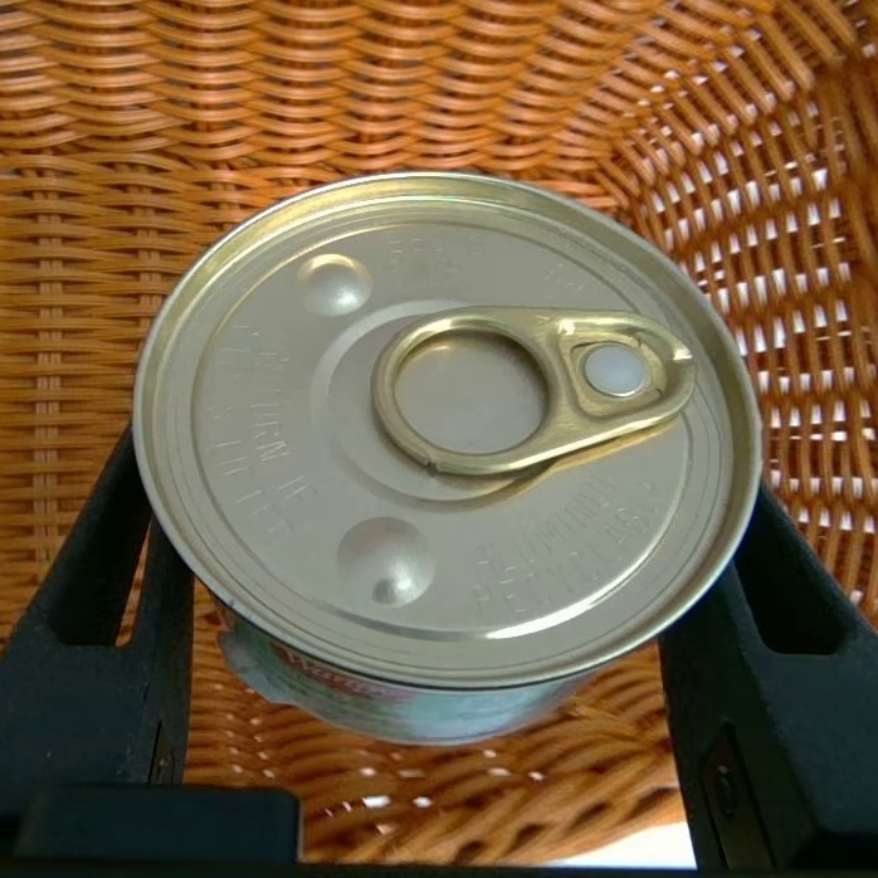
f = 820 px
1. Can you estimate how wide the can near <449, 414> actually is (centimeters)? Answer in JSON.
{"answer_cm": 6.9}
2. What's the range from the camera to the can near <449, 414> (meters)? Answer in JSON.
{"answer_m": 0.094}
